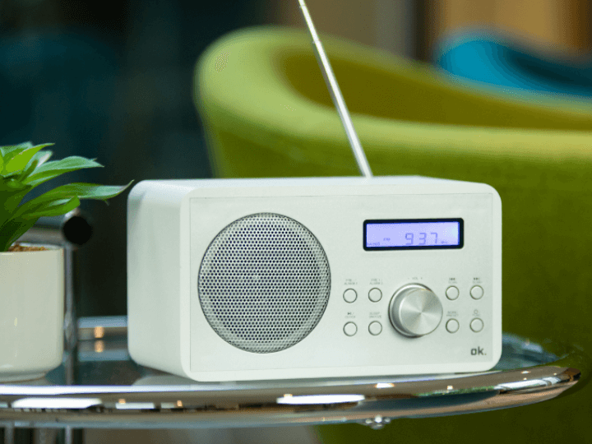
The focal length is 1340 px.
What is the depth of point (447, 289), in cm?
88.7
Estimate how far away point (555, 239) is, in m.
1.077
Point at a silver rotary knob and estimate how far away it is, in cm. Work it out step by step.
Position in the image: (415, 311)
Endpoints: (389, 302), (441, 318)
Size in pixels = sqrt((441 - 389)^2 + (318 - 302)^2) = 54 px
True size: about 3.6 cm
Distance = focal length * true size / size in pixels = 1340 * 3.6 / 54 = 89.3 cm
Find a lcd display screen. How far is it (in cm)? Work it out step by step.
Position in the image: (413, 234)
Endpoints: (363, 235), (463, 233)
Size in pixels = sqrt((463 - 363)^2 + (235 - 233)^2) = 100 px
True size: about 6.5 cm
Distance = focal length * true size / size in pixels = 1340 * 6.5 / 100 = 87.1 cm
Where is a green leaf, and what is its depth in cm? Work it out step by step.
Position in the image: (71, 193)
Endpoints: (14, 212), (132, 181)
Size in pixels = sqrt((132 - 14)^2 + (212 - 181)^2) = 122 px
True size: about 8.1 cm
Distance = focal length * true size / size in pixels = 1340 * 8.1 / 122 = 89.0 cm
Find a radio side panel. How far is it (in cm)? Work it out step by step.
Position in the image: (154, 275)
Endpoints: (151, 181), (154, 367)
Size in pixels = sqrt((154 - 151)^2 + (367 - 181)^2) = 186 px
True size: about 12.1 cm
Distance = focal length * true size / size in pixels = 1340 * 12.1 / 186 = 87.2 cm
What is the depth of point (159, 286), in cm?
86.7
